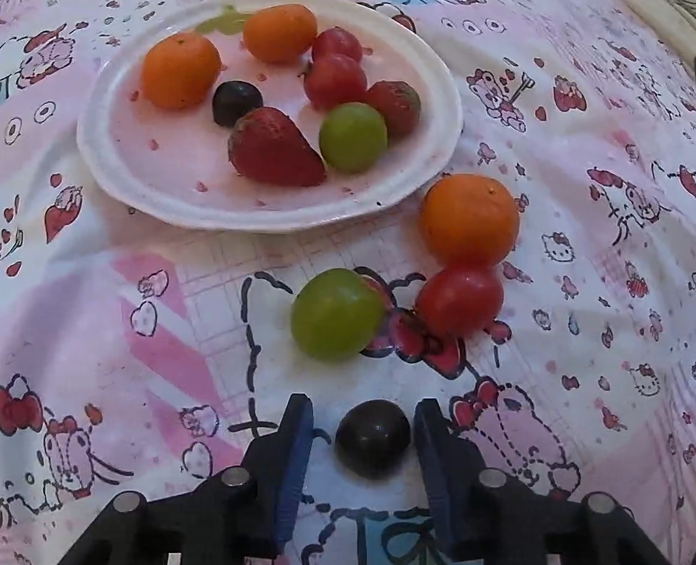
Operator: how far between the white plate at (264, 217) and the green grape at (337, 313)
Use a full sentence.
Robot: Going straight from the white plate at (264, 217) to the green grape at (337, 313) covers 4 cm.
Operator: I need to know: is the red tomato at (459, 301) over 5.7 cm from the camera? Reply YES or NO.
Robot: YES.
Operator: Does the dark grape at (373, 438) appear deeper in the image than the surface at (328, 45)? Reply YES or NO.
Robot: NO.
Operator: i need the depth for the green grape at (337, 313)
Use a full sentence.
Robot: Measured from the camera, the green grape at (337, 313) is 12 cm away.
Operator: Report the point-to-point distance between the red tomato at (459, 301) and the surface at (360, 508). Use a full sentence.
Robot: The actual distance between the red tomato at (459, 301) and the surface at (360, 508) is close to 8 cm.
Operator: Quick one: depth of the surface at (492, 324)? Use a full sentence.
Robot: The surface at (492, 324) appears at a camera distance of 15 cm.
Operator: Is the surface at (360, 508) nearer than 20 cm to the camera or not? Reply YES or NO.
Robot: YES.
